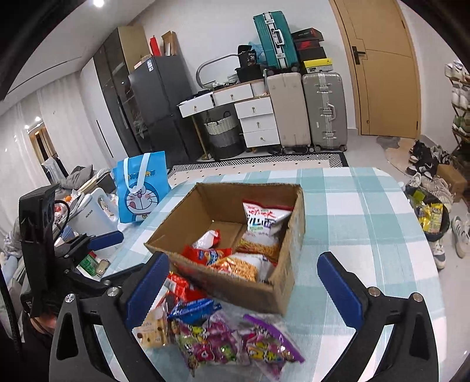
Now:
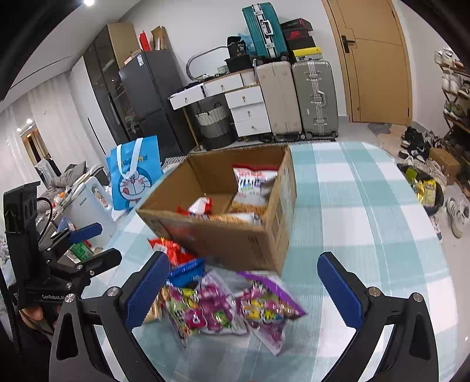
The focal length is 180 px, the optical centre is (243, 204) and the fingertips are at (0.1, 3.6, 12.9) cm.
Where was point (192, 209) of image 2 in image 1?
[200, 242]
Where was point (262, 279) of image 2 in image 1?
[267, 325]
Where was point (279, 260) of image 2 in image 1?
[283, 304]
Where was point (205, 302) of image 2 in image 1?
[212, 337]
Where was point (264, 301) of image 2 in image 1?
[268, 343]
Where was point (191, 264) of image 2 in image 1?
[200, 306]
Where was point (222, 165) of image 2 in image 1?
[231, 199]
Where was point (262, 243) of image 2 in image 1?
[269, 296]
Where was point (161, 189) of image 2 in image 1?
[168, 223]
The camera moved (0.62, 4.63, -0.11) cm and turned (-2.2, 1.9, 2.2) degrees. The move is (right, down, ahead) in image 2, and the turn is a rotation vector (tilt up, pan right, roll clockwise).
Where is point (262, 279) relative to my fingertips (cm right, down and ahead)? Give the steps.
Same point in image 1: (267, 325)
Lens distortion: too large to triangulate
Estimated depth ≈ 15.6 cm
Right of the camera ≈ 1.7 cm
Down from the camera ≈ 7.0 cm
Offset = (right, down, depth) − fingertips = (1.7, 7.0, 15.6) − (0.1, 3.6, 12.9) = (1.6, 3.4, 2.7) cm
Between the fingers? no
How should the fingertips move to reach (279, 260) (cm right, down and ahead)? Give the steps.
Same point in image 1: (283, 304)
Lens distortion: too large to triangulate
Estimated depth ≈ 19.1 cm
Right of the camera ≈ 4.0 cm
Down from the camera ≈ 6.3 cm
Offset = (right, down, depth) − fingertips = (4.0, 6.3, 19.1) − (0.1, 3.6, 12.9) = (3.9, 2.7, 6.2) cm
Between the fingers? no
